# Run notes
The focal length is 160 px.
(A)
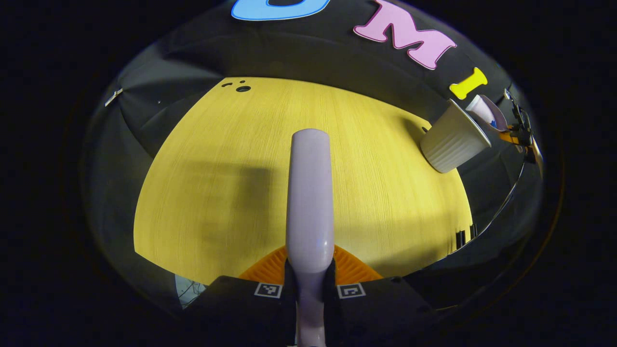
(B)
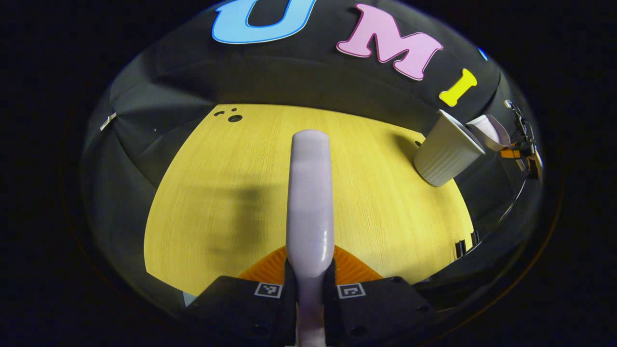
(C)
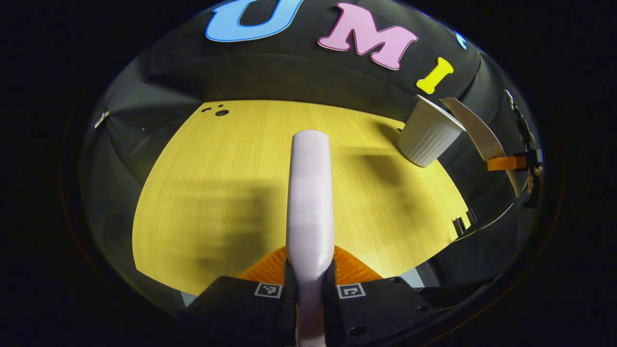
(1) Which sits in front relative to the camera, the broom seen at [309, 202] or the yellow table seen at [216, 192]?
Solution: The broom
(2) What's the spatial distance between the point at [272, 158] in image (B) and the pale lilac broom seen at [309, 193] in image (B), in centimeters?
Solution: 30.9 cm
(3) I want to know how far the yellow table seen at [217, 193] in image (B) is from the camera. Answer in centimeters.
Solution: 31.0 cm
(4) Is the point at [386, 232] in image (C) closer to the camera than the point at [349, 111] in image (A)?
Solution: Yes
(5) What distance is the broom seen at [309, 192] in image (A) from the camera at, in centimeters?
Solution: 11.6 cm
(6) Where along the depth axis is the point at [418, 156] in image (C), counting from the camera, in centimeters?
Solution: 46.4 cm
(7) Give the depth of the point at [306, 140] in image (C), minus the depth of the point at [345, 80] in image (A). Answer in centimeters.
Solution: -36.0 cm
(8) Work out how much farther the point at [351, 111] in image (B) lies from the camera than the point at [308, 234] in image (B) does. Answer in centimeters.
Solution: 49.8 cm
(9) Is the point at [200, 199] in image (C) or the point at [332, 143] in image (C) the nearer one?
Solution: The point at [200, 199] in image (C)
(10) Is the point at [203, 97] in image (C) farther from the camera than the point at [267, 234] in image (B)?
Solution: Yes
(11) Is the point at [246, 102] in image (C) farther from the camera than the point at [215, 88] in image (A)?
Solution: Yes
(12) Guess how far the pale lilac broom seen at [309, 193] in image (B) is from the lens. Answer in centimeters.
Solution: 12.0 cm
